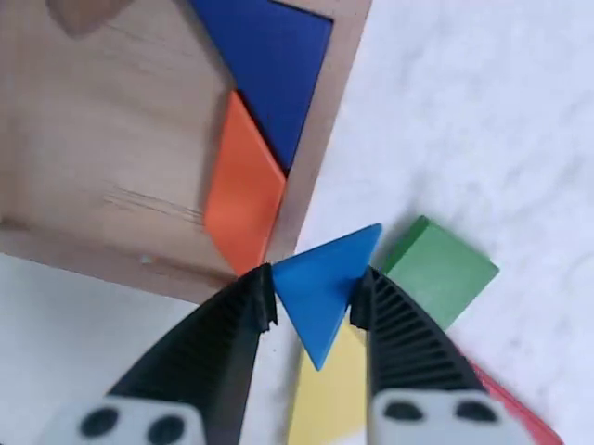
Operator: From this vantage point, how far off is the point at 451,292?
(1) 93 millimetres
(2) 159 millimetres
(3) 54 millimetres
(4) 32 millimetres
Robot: 2
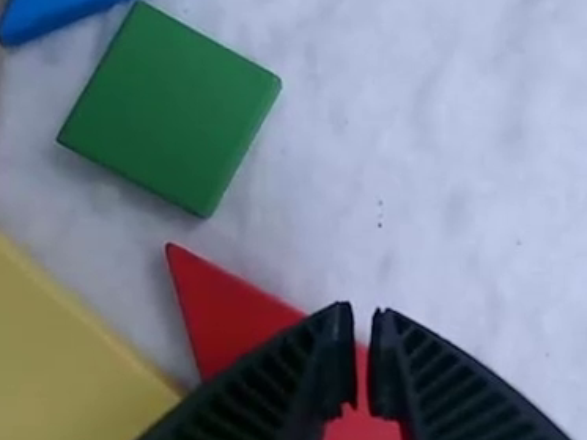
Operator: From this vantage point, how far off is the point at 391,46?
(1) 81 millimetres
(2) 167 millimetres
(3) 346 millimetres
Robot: 2
